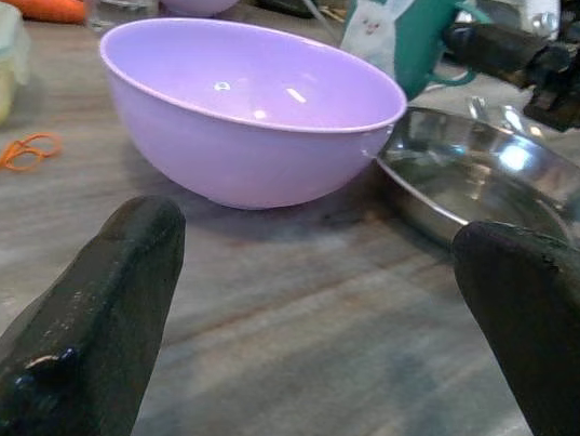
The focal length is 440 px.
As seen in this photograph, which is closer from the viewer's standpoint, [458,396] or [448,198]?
[458,396]

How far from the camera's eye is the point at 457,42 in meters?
0.291

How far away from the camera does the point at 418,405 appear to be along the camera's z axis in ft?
0.488

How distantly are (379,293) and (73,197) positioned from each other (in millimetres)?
142

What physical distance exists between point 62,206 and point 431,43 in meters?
0.256

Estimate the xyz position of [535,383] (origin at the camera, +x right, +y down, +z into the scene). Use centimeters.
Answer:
(4.2, 2.8, 7.6)

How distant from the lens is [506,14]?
0.609 m

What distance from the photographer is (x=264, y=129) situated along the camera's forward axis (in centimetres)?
15.5

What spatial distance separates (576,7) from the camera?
2.725 feet

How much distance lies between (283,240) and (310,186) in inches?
1.26

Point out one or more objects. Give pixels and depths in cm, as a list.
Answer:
- purple bowl (254, 105): 25.9 cm

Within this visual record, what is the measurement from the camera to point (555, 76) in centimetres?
26.3

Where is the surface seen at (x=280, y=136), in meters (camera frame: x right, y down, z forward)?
(-0.003, -0.029, 0.158)

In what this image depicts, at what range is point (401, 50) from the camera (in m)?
0.304

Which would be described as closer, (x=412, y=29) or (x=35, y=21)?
(x=412, y=29)

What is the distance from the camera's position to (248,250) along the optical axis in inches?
7.60

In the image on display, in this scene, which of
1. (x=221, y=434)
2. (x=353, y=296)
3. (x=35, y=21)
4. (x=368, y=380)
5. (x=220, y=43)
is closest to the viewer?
(x=221, y=434)

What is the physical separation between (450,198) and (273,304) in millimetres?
144
